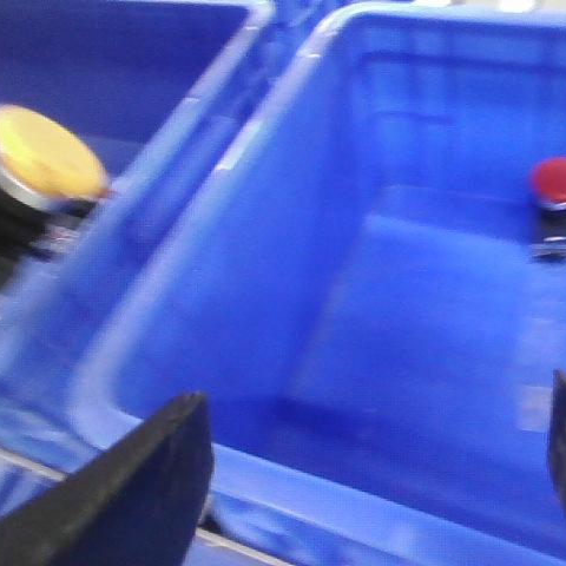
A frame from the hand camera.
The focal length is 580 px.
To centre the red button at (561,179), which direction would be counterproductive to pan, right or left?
left

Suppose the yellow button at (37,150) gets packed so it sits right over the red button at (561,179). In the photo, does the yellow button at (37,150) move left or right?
right

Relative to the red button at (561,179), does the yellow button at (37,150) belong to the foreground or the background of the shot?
the foreground

